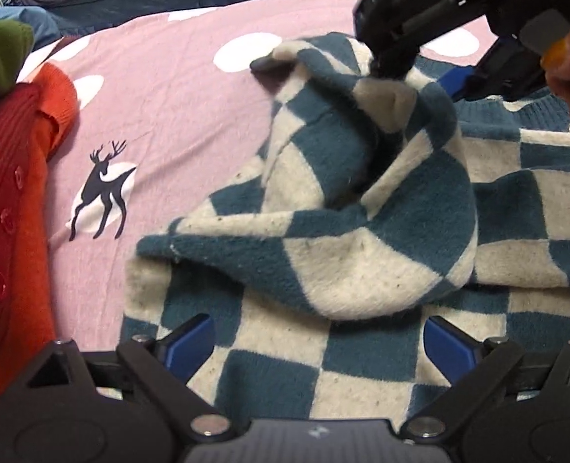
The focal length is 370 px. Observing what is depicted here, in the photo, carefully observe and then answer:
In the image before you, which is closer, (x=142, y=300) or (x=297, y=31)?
(x=142, y=300)

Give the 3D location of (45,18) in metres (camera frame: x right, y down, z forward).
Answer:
(-0.503, -0.426, 0.528)

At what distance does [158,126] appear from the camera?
30.8cm

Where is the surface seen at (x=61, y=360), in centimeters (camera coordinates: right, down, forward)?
(-6.3, 3.5, 8.3)

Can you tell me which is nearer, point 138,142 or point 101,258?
point 101,258

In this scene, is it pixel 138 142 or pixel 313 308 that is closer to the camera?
pixel 313 308

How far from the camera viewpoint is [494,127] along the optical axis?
0.230 m

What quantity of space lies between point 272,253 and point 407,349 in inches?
3.48

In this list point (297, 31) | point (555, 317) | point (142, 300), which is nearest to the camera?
point (555, 317)

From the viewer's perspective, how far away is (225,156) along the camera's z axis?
0.909 feet

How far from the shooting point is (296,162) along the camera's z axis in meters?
0.209

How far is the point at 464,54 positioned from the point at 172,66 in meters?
0.304

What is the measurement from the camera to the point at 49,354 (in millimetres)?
82

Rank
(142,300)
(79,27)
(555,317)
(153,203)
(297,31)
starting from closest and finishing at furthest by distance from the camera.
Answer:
(555,317) → (142,300) → (153,203) → (297,31) → (79,27)

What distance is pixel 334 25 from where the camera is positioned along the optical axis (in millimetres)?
352

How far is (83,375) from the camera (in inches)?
2.94

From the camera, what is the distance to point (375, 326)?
0.190 m

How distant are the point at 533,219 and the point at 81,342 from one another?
0.312 meters

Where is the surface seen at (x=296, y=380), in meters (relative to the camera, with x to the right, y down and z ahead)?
(0.005, 0.081, 0.187)

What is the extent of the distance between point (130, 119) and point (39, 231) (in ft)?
0.458

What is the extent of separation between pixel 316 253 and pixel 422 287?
5.7 cm

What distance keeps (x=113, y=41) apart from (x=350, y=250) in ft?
1.484

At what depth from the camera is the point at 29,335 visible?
0.639 feet
